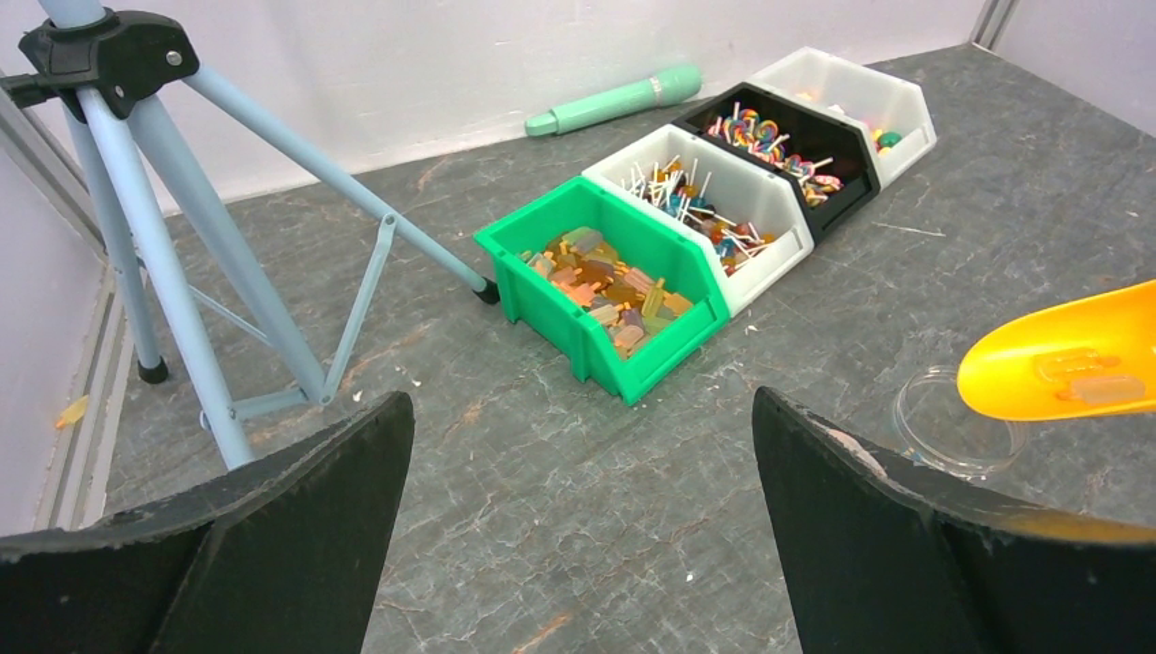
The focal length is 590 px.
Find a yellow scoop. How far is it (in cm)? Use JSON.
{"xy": [1061, 367], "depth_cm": 29.7}
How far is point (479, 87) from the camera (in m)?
0.69
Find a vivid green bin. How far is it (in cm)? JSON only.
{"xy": [575, 205], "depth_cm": 52.6}
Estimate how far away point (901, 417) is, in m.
0.45
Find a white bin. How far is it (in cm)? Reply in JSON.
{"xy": [749, 194], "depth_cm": 54.2}
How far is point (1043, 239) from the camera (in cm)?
57.2
